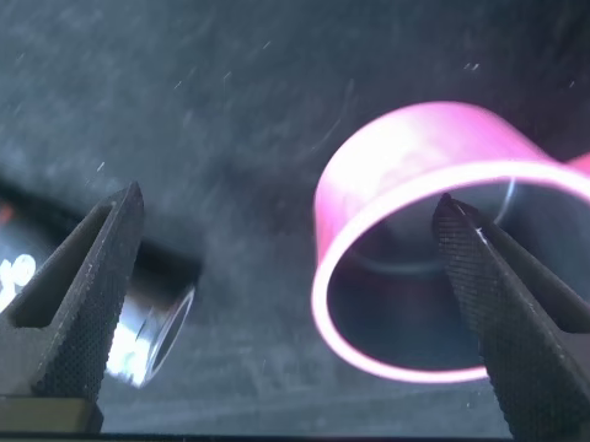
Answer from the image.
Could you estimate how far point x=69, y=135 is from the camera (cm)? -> 14.6
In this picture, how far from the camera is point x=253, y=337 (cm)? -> 21.8
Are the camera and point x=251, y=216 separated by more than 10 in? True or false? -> false
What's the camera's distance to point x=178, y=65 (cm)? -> 13.1
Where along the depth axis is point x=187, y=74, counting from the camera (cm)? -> 13.3
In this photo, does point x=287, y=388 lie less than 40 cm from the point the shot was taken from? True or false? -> true
